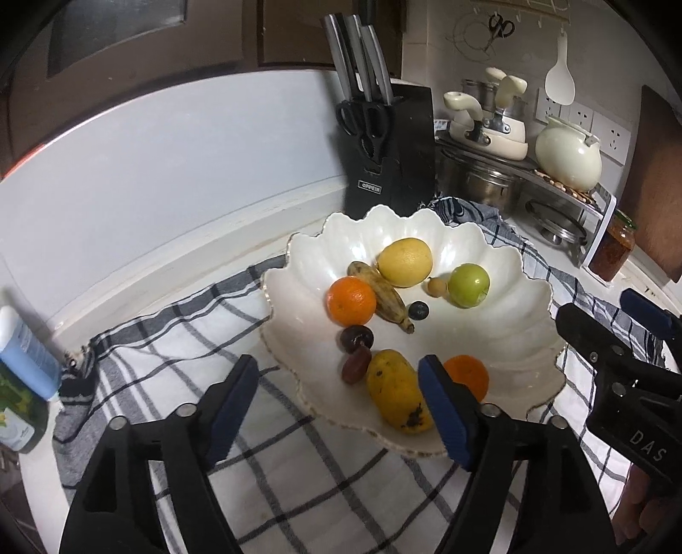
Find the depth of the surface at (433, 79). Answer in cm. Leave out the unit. 42.6
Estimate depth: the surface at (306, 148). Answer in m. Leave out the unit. 0.352
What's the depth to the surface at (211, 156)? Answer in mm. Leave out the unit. 262
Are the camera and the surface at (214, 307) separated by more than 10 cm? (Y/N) Y.
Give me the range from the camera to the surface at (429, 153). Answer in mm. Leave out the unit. 361
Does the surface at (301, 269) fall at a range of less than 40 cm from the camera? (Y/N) Y.
